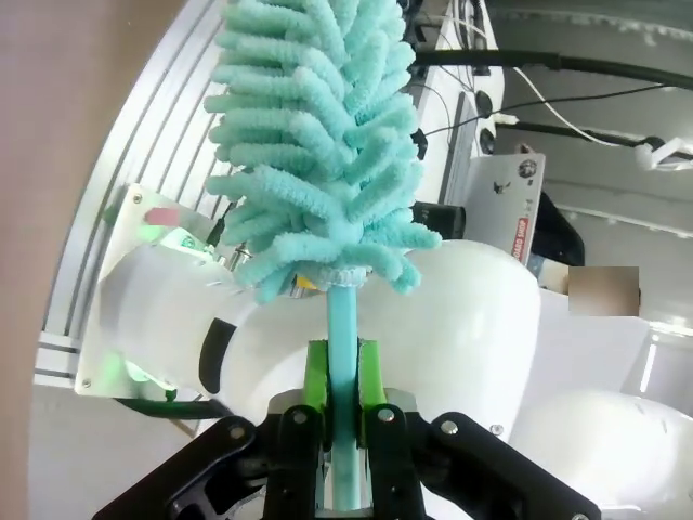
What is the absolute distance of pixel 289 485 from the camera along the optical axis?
0.271 feet

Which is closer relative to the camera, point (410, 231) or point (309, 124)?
point (309, 124)

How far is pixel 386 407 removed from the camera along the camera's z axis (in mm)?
113

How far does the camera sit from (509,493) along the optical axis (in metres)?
0.080

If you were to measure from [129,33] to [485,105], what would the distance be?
42.10 inches

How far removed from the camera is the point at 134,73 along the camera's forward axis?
0.234 m

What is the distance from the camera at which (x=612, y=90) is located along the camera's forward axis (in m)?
2.356

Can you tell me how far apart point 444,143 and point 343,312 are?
83.3cm

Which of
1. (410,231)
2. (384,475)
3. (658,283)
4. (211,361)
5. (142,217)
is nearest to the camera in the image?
(384,475)

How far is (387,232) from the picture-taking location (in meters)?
0.126

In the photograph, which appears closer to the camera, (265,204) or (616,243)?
(265,204)

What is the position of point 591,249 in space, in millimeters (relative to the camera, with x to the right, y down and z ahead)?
(1644, -124, 2194)

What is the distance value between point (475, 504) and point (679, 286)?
2785 millimetres

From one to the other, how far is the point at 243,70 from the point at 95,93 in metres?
0.178

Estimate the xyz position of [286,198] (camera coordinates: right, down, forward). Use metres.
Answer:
(-0.015, -0.020, 0.113)

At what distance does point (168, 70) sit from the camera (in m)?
0.399

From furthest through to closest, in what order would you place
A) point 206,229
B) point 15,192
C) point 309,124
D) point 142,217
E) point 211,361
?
1. point 206,229
2. point 142,217
3. point 211,361
4. point 15,192
5. point 309,124

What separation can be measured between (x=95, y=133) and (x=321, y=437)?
246 mm

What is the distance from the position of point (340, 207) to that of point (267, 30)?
6.3 cm

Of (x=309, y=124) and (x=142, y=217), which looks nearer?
(x=309, y=124)

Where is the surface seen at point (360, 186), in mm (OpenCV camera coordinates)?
(7, -25, 119)

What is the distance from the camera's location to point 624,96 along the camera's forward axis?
2.306 m

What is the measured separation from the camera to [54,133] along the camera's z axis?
0.196m
